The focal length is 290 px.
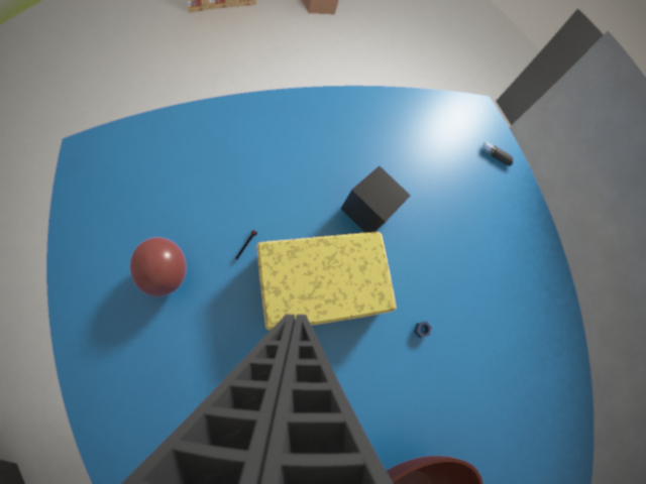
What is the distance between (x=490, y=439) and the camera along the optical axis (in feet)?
0.68

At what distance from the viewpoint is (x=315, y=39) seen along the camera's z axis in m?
1.68

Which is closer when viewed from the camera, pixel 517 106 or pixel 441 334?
pixel 441 334

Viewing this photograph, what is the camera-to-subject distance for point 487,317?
0.807 feet

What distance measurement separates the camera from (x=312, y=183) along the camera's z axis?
25.2 centimetres

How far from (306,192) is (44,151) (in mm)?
1873

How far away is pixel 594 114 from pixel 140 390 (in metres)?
0.70

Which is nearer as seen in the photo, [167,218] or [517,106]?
[167,218]

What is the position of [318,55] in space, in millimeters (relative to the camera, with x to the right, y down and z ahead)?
(-30, -1220, 1622)

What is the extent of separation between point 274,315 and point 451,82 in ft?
7.63

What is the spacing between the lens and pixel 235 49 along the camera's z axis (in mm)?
1520

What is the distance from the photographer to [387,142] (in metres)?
0.28

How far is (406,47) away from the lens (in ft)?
6.13

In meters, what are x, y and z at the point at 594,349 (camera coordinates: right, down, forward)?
(0.537, 0.213, 0.363)

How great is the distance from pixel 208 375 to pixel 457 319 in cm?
21.7

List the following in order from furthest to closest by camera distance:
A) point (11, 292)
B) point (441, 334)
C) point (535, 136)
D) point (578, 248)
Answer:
point (11, 292) > point (535, 136) > point (578, 248) > point (441, 334)

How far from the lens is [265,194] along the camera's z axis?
24.1cm
